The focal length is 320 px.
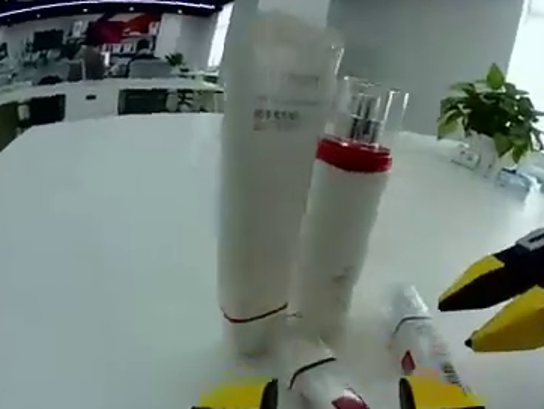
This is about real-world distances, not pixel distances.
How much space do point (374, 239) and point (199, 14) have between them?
598.9 cm

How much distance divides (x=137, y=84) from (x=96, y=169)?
2016mm

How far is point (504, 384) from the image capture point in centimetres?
15.5

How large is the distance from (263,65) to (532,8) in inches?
102.98

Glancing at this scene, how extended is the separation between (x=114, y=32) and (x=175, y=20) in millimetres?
1468

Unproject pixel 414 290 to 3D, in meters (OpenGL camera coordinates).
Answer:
(0.107, -0.066, -0.218)

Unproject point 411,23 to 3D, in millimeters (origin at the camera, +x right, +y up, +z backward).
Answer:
(1147, 1667, -2310)

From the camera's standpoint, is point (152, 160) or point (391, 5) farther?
point (391, 5)

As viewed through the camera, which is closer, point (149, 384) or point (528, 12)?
point (149, 384)

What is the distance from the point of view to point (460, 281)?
156 mm

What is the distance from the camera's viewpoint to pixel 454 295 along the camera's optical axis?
15.2cm

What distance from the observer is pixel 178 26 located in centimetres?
499.0

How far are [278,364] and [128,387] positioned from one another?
0.312 feet

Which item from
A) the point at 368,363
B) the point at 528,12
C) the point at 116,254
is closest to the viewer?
the point at 368,363

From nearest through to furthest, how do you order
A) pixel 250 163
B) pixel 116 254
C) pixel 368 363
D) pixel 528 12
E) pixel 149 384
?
pixel 250 163 → pixel 149 384 → pixel 368 363 → pixel 116 254 → pixel 528 12

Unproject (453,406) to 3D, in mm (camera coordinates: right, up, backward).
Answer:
(52, -61, -69)

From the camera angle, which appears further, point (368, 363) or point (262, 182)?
point (368, 363)

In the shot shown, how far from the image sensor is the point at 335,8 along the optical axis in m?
3.101

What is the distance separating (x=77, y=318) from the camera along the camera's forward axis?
188 mm

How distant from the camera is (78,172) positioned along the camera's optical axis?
1.415 feet

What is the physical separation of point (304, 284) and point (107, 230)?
0.221 m

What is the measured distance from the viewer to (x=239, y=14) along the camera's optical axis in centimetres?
251.3

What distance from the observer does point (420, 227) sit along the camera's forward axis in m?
0.389
